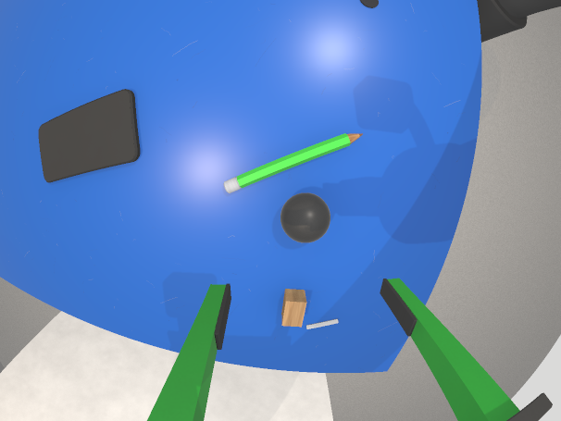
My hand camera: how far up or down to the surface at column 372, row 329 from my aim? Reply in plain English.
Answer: It's 14.1 cm down.
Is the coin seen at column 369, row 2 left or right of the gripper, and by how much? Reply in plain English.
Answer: For the coin seen at column 369, row 2: 7.5 cm right.
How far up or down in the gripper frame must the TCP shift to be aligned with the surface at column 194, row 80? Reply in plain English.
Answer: I'd say 11.6 cm up.
